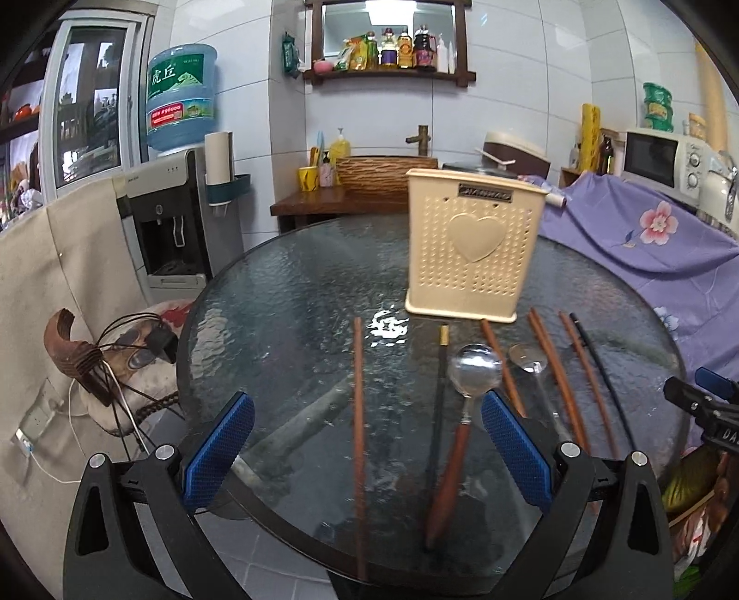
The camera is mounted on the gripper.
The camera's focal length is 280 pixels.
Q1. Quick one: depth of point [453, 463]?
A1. 15.9 cm

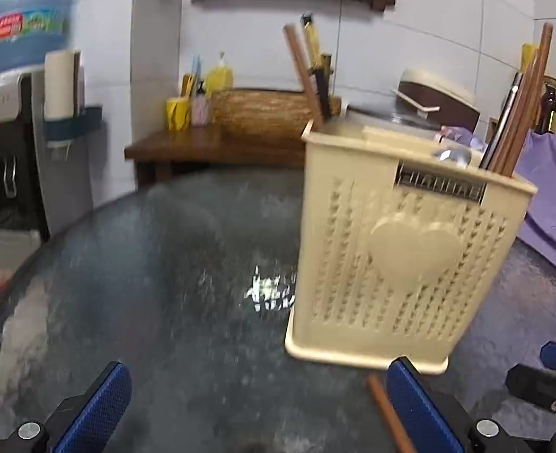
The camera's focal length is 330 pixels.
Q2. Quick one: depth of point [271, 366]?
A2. 21.8 cm

